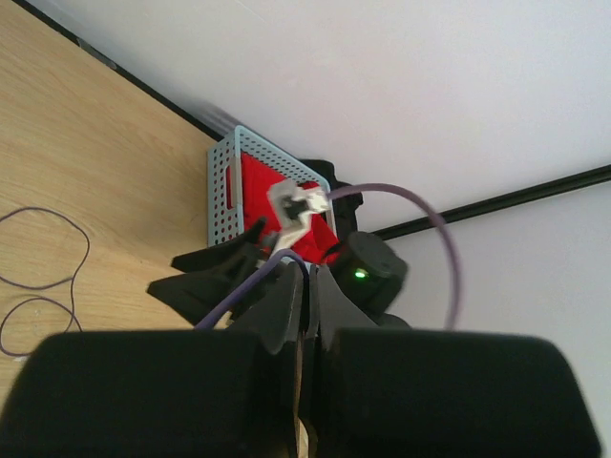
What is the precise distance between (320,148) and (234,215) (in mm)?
302

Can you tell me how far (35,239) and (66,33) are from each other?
295 mm

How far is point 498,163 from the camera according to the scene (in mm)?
873

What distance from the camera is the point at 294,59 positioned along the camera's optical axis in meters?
0.57

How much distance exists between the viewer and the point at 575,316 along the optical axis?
84.3 cm

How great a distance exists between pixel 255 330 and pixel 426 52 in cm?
61.1

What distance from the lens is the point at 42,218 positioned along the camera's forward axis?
0.40 m

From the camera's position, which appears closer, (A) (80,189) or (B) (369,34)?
(A) (80,189)

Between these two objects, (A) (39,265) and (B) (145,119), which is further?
(B) (145,119)

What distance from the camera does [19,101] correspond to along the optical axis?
0.41 metres

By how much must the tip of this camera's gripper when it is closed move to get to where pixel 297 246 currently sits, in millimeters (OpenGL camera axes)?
(-9, -13, -528)

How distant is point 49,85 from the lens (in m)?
0.44

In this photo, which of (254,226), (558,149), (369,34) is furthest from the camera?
(558,149)

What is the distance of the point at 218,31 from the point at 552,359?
585 millimetres

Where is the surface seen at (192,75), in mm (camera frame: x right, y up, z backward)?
(-180, 244, -588)

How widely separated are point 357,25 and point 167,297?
1.454 ft

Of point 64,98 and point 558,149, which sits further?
point 558,149

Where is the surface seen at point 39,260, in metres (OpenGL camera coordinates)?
(-0.275, -0.032, -0.382)

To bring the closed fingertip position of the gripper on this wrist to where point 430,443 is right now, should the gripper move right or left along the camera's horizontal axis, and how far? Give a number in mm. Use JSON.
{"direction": "right", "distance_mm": 16}

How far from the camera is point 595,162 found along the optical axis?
0.89 metres

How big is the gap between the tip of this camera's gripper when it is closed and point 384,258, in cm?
22.6

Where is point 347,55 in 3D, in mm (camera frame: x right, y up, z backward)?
(65, 268, -573)

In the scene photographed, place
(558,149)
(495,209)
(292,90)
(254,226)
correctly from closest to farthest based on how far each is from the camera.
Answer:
1. (254,226)
2. (292,90)
3. (558,149)
4. (495,209)

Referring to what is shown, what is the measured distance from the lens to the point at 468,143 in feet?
2.61

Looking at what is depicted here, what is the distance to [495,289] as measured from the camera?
95.6 cm

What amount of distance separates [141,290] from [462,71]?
594 mm

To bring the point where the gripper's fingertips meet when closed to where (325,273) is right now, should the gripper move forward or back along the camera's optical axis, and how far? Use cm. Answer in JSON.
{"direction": "back", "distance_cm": 2.3}
